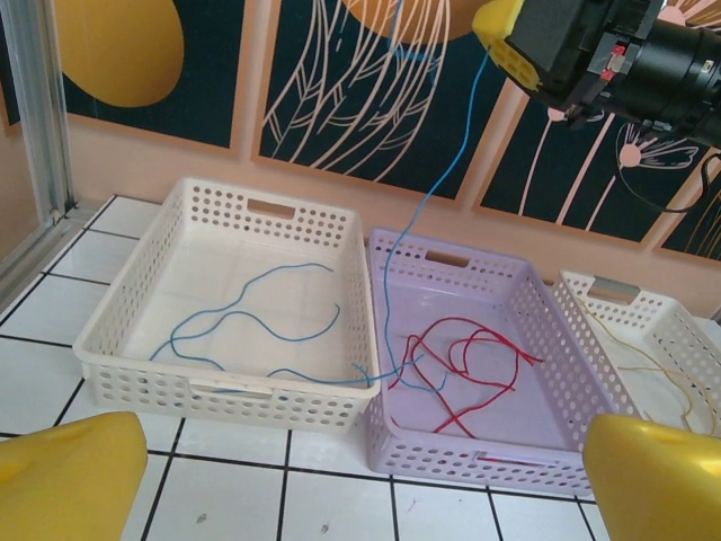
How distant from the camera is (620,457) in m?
0.083

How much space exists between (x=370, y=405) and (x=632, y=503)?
0.360m

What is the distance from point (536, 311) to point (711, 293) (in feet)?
1.600

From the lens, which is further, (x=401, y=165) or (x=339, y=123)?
(x=401, y=165)

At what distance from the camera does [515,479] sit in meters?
0.426

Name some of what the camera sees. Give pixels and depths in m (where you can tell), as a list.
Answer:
- yellow-tan cable (657, 367)
- lilac basket (562, 338): 0.552 m
- red cable (486, 361)

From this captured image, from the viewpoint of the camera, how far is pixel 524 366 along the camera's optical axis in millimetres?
591

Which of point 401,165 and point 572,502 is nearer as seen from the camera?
point 572,502

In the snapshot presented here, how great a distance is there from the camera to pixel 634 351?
688 millimetres

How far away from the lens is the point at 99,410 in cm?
39.6

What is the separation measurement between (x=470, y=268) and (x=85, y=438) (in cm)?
62.6

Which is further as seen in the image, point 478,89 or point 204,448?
point 478,89

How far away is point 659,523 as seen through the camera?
73 millimetres

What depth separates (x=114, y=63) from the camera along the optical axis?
1.851 feet

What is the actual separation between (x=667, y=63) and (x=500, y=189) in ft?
1.458

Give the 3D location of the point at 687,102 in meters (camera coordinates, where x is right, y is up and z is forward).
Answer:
(0.195, 0.101, 0.262)

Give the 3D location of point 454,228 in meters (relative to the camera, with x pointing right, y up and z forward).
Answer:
(0.158, 0.074, 0.732)

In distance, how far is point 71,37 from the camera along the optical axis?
1.788 feet
